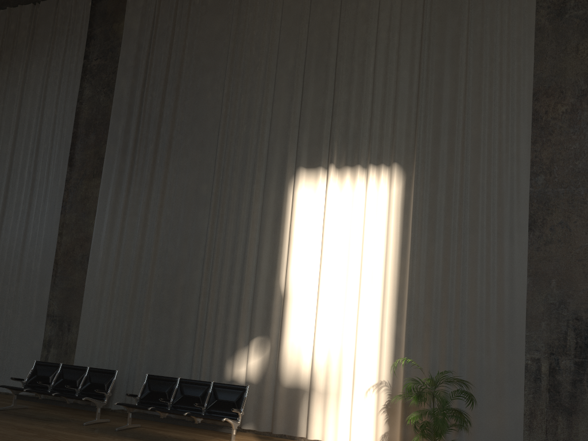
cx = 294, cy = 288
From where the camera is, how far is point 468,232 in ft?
24.3

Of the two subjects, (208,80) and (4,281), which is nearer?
(208,80)

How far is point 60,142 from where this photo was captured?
10.5 metres

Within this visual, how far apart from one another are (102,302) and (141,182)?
241cm

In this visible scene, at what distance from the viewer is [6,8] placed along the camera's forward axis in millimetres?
11996

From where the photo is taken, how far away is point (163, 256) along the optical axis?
9197 mm

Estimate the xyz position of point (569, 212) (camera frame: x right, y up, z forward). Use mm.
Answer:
(3872, 1066, 7081)

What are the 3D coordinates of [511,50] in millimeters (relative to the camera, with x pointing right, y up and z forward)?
(3230, 3536, 7499)

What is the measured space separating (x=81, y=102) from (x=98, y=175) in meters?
1.80

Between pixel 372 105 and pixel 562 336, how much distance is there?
4526 mm

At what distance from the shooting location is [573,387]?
675 centimetres

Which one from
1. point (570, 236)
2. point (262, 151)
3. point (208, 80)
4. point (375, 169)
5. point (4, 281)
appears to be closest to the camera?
point (570, 236)

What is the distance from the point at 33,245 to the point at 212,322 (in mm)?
4549

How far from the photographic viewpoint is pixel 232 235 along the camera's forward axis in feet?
28.8

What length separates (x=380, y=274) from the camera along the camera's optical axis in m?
7.76

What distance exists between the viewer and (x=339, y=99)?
27.4 feet

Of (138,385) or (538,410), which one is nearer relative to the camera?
(538,410)

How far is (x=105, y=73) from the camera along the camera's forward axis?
10563 mm

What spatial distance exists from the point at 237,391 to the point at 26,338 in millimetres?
5242

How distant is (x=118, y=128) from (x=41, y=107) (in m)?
2.16

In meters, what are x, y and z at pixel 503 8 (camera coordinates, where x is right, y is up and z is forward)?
(3.18, 4.25, 7.66)

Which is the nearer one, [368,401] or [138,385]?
[368,401]

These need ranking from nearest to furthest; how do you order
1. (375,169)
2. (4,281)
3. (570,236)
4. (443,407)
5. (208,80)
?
(443,407) → (570,236) → (375,169) → (208,80) → (4,281)
